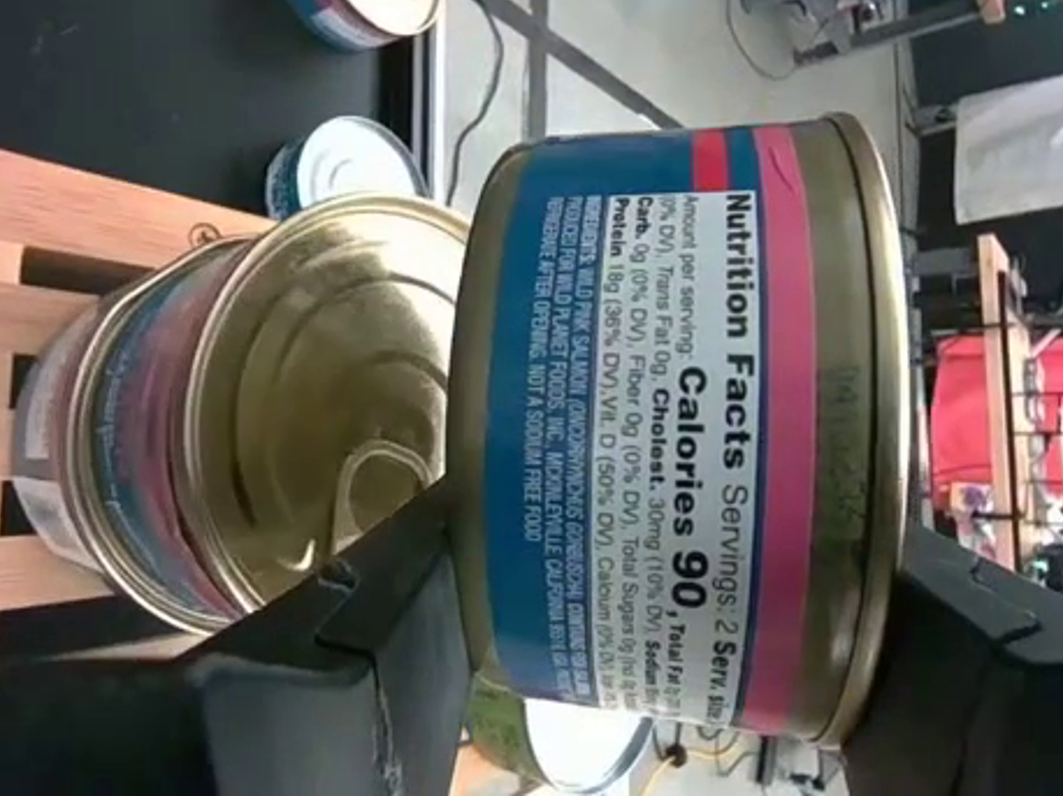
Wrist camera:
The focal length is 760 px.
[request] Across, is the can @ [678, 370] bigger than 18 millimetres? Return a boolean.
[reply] True
